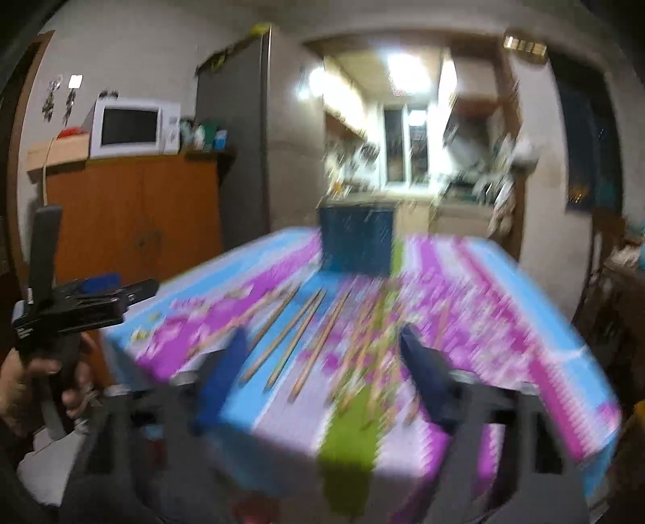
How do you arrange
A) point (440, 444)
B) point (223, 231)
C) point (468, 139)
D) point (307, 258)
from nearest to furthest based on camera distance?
point (440, 444) → point (307, 258) → point (223, 231) → point (468, 139)

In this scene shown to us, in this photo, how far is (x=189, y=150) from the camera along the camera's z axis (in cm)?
85.7

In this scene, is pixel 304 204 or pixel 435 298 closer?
pixel 435 298

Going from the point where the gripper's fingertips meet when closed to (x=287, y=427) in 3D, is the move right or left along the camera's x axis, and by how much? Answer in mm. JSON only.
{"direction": "left", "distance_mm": 31}

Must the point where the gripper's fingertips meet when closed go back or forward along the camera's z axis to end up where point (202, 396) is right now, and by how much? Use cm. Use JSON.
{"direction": "back", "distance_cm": 5.8}

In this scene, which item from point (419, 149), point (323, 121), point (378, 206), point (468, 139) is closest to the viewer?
point (378, 206)

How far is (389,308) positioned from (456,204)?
156.6cm

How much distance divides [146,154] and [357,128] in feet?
8.914

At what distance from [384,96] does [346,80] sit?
95.8 centimetres

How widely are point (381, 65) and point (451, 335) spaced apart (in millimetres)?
2916

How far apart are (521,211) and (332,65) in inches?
87.17

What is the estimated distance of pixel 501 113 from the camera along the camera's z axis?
125.1cm

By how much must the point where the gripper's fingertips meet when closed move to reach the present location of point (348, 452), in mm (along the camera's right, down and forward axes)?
(17, 102, 17)

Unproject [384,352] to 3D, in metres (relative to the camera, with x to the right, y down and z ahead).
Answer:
(0.068, 0.097, 0.261)

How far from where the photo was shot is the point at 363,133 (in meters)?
3.000

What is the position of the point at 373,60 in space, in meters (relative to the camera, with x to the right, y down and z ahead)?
(0.523, -2.172, 1.889)

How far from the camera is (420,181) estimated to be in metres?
3.409

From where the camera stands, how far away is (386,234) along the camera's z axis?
1.421 ft

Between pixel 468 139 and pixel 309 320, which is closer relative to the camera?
pixel 309 320

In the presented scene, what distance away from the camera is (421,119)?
307.1 cm

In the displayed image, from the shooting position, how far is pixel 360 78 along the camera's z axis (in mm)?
2398

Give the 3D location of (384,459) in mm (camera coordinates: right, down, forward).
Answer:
(45, 141, 137)

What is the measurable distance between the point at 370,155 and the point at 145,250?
338.5 centimetres

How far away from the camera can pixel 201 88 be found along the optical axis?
109.8 centimetres

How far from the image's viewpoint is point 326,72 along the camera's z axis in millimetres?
1839

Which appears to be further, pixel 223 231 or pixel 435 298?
pixel 223 231

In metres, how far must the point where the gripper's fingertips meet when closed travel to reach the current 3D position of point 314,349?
0.157
